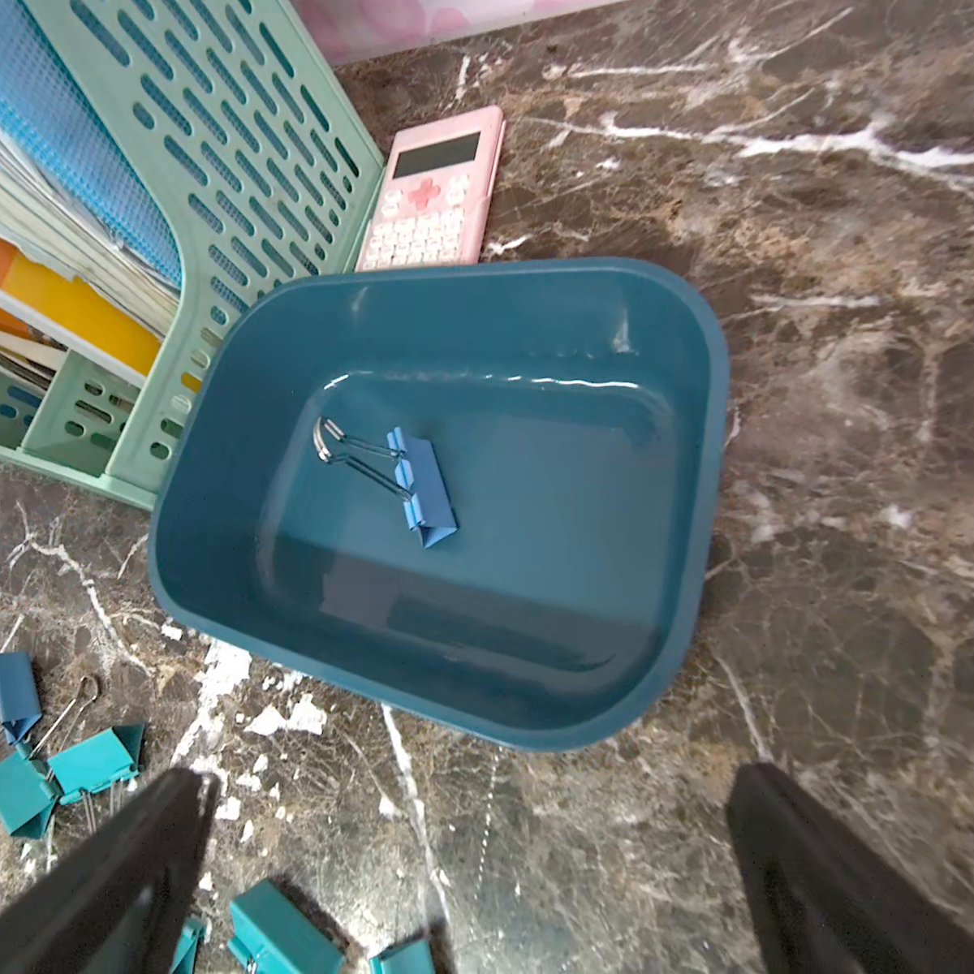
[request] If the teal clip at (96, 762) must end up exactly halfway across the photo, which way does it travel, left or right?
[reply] right
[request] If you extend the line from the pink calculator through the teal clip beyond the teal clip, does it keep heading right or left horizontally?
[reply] left
